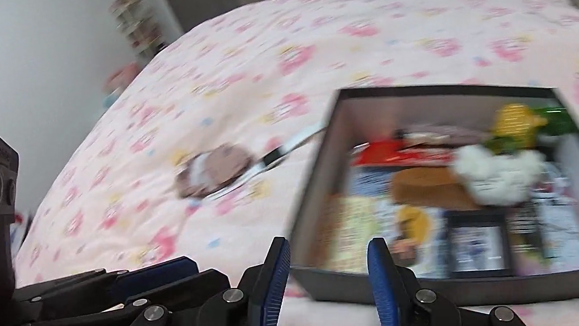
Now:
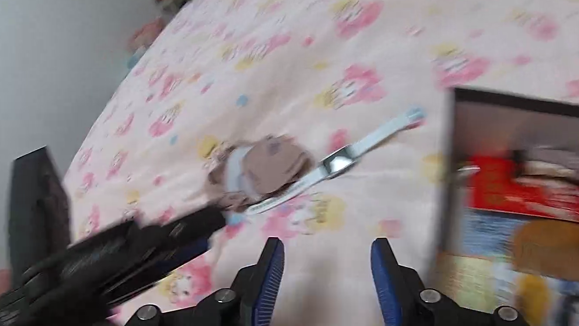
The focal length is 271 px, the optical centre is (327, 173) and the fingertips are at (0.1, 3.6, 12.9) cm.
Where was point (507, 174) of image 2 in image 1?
[393, 147]
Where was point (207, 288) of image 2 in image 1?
[170, 253]
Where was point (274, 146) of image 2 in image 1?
[227, 150]
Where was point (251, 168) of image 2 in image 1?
[210, 167]
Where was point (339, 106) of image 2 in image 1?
[275, 121]
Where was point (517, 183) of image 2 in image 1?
[400, 152]
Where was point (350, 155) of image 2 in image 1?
[281, 152]
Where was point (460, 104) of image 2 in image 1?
[345, 100]
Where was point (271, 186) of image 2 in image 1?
[224, 177]
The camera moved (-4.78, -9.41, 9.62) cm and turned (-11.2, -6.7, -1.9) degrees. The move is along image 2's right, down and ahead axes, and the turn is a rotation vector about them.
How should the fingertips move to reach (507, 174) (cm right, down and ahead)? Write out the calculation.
Same point in image 1: (393, 147)
Lens distortion: noticeable, but triangulation still works here
Corrected for the turn = (393, 147) rotated by (11.2, 6.7, 1.9) degrees = (433, 93)
Parallax in y = 93 - 174 = -81 px
Pixels from centre = 93 - 173 = -80 px
Depth = (focal length × move down - pixels from centre × move ahead) / parallax = (271 × (-9.41) - (-80) × 9.62) / (-81) = (-2550.11 - (-769.6)) / (-81) = -1780.51 / (-81) = 22.0 cm
Right of the camera ≈ 17.5 cm
Down from the camera ≈ 0.1 cm
Offset = (right, down, depth) - fingertips = (17.5, 0.1, 22.0) - (0.1, 3.6, 12.9) = (17.4, -3.5, 9.1) cm
Between the fingers? no
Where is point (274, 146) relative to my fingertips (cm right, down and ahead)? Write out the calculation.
Same point in image 1: (227, 150)
Lens distortion: small
Corrected for the turn = (227, 150) rotated by (11.2, 6.7, 1.9) degrees = (260, 94)
Parallax in y = 94 - 146 = -52 px
Pixels from centre = 94 - 173 = -79 px
Depth = (focal length × move down - pixels from centre × move ahead) / parallax = (271 × (-9.41) - (-79) × 9.62) / (-52) = (-2550.11 - (-759.98)) / (-52) = -1790.13 / (-52) = 34.4 cm
Right of the camera ≈ -6.8 cm
Down from the camera ≈ -3.6 cm
Offset = (right, down, depth) - fingertips = (-6.8, -3.6, 34.4) - (0.1, 3.6, 12.9) = (-6.9, -7.2, 21.5) cm
Between the fingers? no
